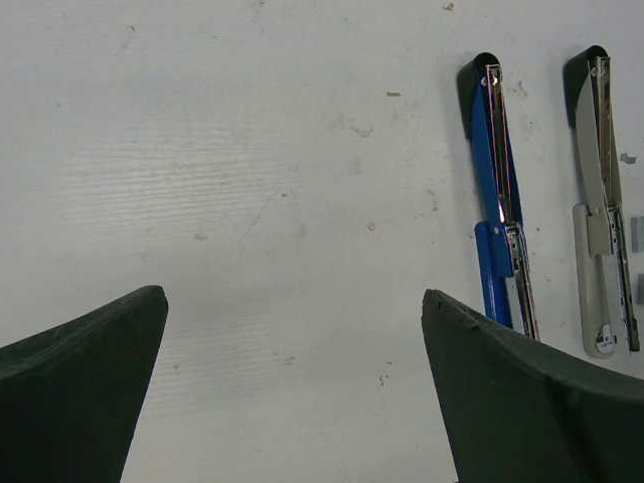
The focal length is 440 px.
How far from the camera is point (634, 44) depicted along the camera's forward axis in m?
0.433

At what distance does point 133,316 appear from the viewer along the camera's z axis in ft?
0.395

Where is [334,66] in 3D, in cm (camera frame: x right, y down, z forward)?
(1.0, -13.8, 34.6)

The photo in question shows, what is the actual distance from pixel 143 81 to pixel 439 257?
273mm

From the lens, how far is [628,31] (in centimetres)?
43.0

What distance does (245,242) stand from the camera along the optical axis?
0.332m

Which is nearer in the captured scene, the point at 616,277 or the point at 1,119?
the point at 1,119

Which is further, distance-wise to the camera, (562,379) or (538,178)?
(538,178)

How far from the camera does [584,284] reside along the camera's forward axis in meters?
0.421

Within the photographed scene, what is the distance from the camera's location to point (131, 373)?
0.389 ft

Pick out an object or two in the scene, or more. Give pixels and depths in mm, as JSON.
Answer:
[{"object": "white table", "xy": [185, 150], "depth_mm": 316}]

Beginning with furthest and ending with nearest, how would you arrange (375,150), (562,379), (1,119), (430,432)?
(430,432), (375,150), (1,119), (562,379)

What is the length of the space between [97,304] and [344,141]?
223 millimetres

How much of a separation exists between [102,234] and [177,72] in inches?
5.06

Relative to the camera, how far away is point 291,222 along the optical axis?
34.2 cm

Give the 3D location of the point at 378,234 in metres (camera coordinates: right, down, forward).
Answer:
(0.047, -0.005, 0.363)

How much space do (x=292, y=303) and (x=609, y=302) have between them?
0.300 metres

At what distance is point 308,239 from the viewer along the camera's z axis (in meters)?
0.346
